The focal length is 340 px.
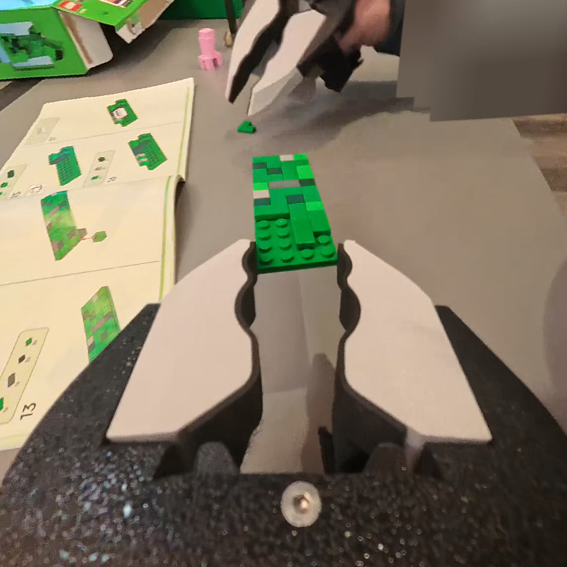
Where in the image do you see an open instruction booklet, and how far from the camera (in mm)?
[59,235], 240 mm

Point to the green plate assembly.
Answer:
(293, 213)

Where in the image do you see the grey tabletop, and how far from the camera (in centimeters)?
[440, 213], 22.9 centimeters

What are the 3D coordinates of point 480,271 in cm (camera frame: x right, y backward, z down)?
(11.7, -19.7, -0.8)

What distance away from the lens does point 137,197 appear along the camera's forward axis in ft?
0.82

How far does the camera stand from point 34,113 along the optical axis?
40.2 cm

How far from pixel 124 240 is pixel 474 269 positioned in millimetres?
226

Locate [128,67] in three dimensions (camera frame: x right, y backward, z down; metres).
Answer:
(-0.212, -0.461, -0.298)

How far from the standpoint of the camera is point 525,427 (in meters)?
0.06

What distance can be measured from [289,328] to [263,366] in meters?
0.03

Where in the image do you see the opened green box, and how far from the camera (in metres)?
(24, 34), 0.423 metres

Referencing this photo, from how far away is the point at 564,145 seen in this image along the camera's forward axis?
4.305ft

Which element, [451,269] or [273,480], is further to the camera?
[451,269]

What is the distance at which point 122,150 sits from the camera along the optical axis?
322 millimetres

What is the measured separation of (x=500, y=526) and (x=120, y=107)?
459 millimetres

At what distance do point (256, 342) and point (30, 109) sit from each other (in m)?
0.49

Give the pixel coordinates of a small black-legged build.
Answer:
[231,11]

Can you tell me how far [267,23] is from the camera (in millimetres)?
267

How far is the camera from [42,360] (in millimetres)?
195

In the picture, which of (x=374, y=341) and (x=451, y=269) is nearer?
(x=374, y=341)

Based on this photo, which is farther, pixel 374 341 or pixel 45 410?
pixel 45 410

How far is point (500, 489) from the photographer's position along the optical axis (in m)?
0.06
